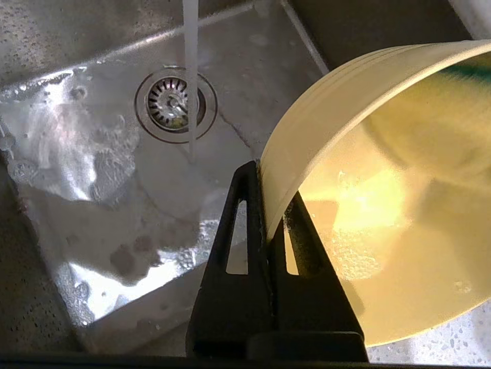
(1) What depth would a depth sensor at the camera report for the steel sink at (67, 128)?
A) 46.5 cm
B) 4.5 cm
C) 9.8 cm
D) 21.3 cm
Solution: A) 46.5 cm
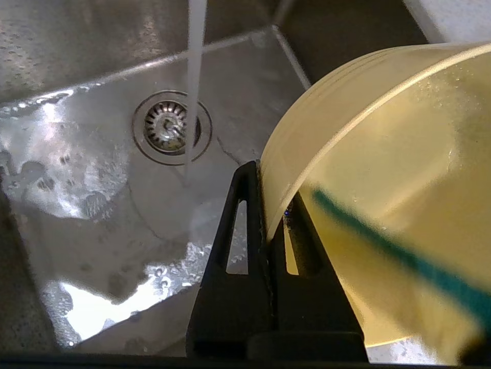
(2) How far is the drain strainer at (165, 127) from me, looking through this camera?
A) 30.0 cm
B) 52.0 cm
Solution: B) 52.0 cm
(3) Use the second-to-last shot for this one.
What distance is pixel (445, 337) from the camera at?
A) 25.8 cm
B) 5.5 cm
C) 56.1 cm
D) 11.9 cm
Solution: A) 25.8 cm
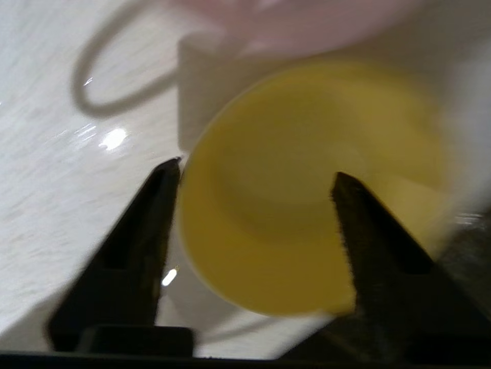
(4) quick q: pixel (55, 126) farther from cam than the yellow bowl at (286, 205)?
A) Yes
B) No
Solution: B) No
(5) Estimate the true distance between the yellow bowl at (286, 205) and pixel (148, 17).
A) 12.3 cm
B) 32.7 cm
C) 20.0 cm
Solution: A) 12.3 cm
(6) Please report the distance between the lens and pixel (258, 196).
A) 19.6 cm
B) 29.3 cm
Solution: A) 19.6 cm
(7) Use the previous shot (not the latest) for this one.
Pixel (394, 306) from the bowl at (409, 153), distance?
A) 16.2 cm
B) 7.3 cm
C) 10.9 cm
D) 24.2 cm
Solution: B) 7.3 cm
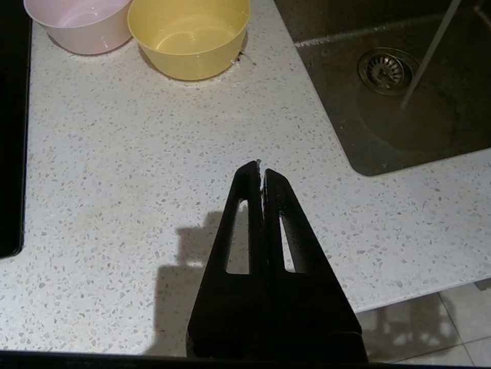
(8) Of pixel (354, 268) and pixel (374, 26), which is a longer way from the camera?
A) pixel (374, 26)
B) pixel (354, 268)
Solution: A) pixel (374, 26)
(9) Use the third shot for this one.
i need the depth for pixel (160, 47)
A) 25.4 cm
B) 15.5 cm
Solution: B) 15.5 cm
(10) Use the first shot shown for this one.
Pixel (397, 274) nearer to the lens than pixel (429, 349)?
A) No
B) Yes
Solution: B) Yes
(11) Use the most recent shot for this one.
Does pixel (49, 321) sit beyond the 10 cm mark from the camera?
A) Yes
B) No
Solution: A) Yes
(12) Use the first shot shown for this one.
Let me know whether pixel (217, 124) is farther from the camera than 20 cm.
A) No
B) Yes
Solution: B) Yes
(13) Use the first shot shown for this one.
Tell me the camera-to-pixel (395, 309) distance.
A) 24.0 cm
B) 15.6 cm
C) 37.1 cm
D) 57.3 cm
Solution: B) 15.6 cm
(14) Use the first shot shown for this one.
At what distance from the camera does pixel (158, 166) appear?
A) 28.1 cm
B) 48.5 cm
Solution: B) 48.5 cm
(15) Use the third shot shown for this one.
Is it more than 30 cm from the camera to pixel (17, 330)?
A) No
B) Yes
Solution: A) No
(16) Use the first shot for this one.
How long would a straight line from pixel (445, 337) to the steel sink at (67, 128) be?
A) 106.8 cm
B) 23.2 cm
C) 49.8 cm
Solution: C) 49.8 cm
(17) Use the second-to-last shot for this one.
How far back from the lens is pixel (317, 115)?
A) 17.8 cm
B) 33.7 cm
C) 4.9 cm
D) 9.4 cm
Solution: A) 17.8 cm
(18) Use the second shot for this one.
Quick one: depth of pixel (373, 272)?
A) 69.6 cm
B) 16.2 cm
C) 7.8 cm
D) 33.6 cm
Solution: B) 16.2 cm
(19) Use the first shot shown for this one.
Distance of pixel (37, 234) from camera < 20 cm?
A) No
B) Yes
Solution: A) No
